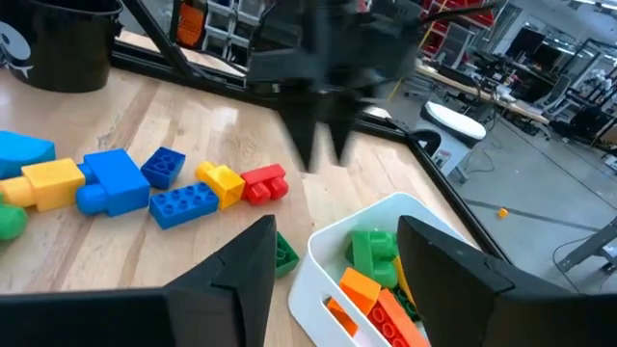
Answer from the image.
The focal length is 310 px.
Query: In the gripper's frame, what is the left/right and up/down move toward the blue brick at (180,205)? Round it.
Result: 14 centimeters left; 9 centimeters down
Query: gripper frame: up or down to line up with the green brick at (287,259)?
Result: Down
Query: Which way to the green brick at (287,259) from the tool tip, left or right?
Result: Left
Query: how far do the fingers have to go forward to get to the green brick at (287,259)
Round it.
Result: 18 centimeters
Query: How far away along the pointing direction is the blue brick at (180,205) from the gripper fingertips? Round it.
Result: 19 centimeters
